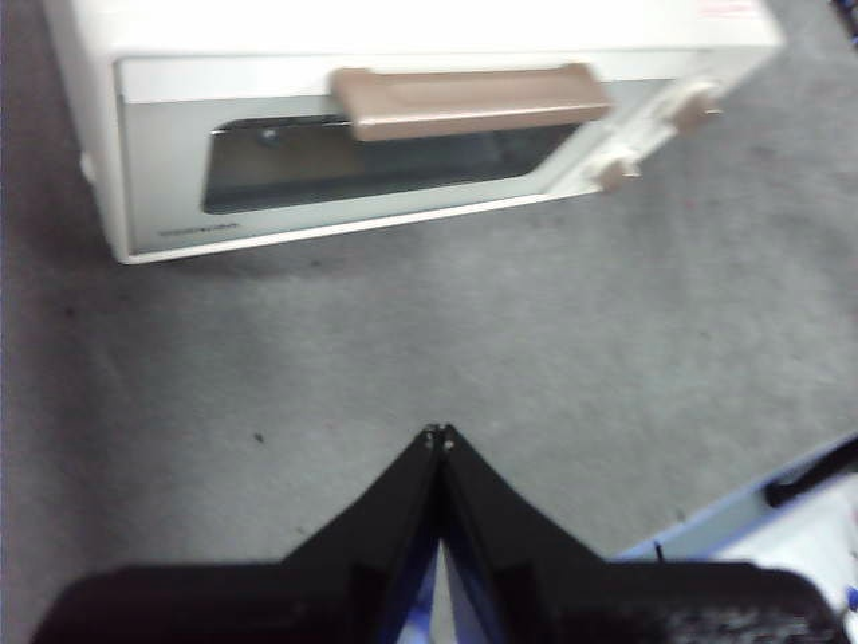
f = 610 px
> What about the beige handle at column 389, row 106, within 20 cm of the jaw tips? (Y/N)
Y
